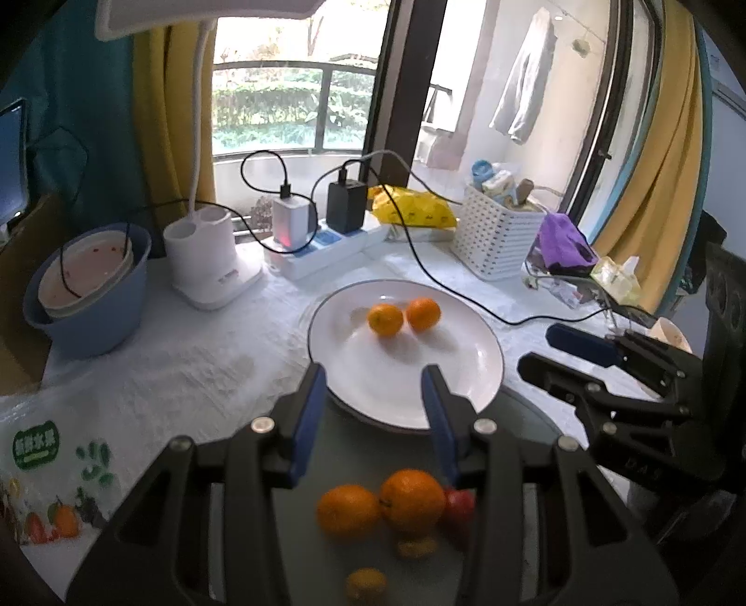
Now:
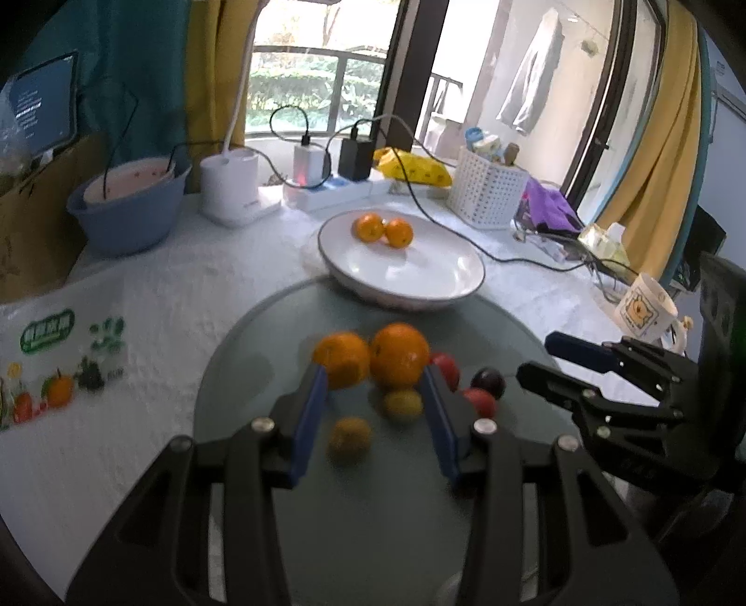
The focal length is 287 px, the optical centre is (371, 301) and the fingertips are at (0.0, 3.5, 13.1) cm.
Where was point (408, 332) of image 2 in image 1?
[421, 484]
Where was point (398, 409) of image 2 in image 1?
[412, 556]
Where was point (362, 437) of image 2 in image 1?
[378, 588]
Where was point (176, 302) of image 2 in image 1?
[158, 426]
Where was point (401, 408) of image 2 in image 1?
[415, 555]
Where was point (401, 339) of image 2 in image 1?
[414, 494]
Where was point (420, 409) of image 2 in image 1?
[435, 549]
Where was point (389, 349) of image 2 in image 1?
[401, 507]
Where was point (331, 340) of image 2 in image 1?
[336, 500]
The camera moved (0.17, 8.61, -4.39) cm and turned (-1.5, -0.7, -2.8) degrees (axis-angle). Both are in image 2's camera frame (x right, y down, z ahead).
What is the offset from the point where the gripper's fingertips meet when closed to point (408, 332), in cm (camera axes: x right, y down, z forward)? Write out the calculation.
Match in image 1: (421, 484)
Lens distortion: too large to triangulate
Depth by eye: about 18.9 cm
Right of the camera = (x - centre x) * depth / focal length = (408 - 371) * 18.9 / 287 = 2.4 cm
Down from the camera = (y - centre y) * depth / focal length = (332 - 301) * 18.9 / 287 = 2.0 cm
From the fingertips = (right, down, depth) - fingertips = (2.4, 2.0, 18.9) - (0.0, 3.5, 13.1) = (2.4, -1.5, 5.8) cm
Is that point where the fingertips would close? no
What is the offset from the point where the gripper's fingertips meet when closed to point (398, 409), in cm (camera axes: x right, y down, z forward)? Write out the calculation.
Match in image 1: (412, 556)
Lens distortion: too large to triangulate
Depth by eye: about 17.0 cm
Right of the camera: about 1.7 cm
Down from the camera: about 6.7 cm
From the fingertips = (right, down, depth) - fingertips = (1.7, 6.7, 17.0) - (0.0, 3.5, 13.1) = (1.7, 3.2, 3.9) cm
Is that point where the fingertips would close? no
